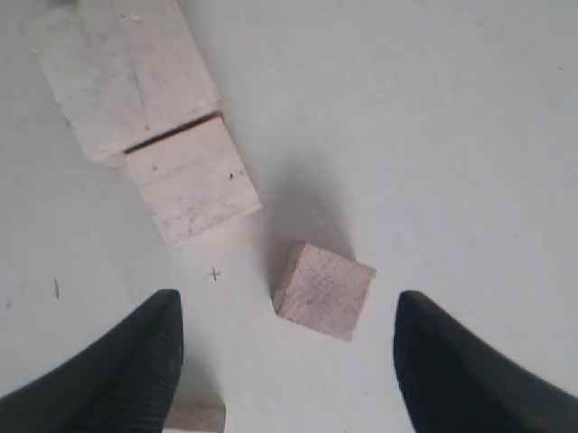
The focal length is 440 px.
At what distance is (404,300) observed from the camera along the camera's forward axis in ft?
0.366

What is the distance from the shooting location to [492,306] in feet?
1.062

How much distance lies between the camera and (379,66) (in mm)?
323

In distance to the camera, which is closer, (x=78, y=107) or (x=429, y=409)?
(x=429, y=409)

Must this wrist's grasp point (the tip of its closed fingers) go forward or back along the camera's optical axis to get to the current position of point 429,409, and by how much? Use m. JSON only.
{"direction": "back", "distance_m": 0.024}

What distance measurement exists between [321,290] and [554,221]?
0.624ft

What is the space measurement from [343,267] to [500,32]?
21.5cm

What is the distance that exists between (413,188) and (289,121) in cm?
10.1

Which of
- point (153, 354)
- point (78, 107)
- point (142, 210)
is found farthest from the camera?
point (142, 210)

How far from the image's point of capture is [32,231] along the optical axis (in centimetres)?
30.3

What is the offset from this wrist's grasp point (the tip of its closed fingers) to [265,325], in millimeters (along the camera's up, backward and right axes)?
(-56, -192, -17)

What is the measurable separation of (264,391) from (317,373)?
39mm

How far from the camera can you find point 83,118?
0.780ft

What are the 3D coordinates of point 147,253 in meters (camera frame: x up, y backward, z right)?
(-0.039, -0.308, -0.097)

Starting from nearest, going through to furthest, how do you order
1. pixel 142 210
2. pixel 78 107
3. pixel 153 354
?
pixel 153 354 < pixel 78 107 < pixel 142 210

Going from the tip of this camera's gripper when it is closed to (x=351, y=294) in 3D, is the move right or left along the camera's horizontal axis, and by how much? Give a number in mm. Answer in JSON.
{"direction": "right", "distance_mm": 36}

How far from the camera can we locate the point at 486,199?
1.064 feet

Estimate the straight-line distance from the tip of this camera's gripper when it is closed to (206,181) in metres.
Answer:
0.144

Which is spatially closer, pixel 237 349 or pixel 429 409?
pixel 429 409

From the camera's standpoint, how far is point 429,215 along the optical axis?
321 mm

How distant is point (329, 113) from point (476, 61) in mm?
115

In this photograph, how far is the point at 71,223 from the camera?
0.305 meters

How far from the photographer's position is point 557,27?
333 millimetres

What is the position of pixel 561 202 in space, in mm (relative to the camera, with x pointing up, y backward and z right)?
(-4, -328, 200)

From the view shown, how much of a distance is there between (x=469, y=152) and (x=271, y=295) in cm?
17.6

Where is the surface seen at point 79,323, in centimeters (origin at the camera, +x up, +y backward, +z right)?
(-8.5, -30.3, -14.0)

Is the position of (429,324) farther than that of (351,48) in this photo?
No
